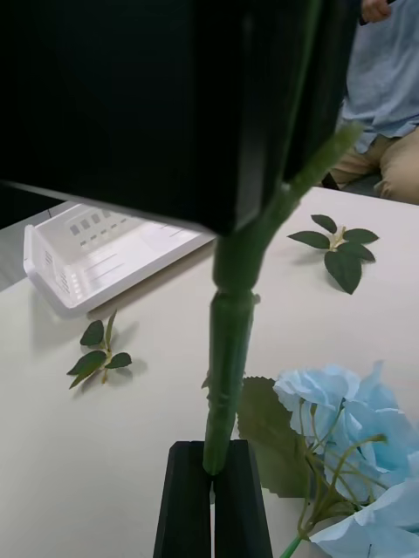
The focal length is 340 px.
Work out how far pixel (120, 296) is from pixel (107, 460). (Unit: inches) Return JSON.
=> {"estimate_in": 11.6}
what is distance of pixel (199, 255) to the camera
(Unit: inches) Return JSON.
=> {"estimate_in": 23.5}
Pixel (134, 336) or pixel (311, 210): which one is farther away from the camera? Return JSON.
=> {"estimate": "pixel (311, 210)"}
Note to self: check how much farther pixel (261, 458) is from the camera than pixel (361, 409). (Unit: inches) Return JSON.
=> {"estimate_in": 2.9}
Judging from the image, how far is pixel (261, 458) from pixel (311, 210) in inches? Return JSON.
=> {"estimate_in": 17.0}
